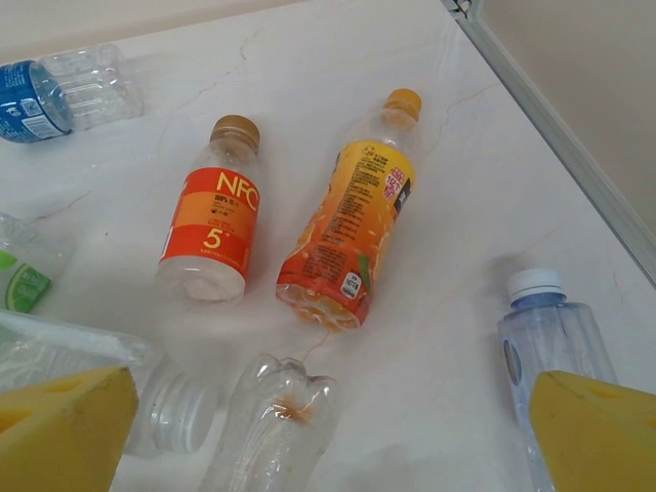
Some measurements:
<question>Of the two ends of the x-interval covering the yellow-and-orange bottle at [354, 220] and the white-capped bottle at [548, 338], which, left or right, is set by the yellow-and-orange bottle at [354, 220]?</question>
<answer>left</answer>
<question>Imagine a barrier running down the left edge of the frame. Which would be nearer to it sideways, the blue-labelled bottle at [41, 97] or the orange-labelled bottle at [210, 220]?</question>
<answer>the blue-labelled bottle</answer>
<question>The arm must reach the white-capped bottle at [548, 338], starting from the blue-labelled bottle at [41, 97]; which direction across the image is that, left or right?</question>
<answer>right</answer>
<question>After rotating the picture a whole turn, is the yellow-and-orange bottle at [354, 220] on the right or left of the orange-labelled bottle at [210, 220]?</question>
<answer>right</answer>
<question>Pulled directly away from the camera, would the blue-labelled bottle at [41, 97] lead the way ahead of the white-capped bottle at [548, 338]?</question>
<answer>yes</answer>
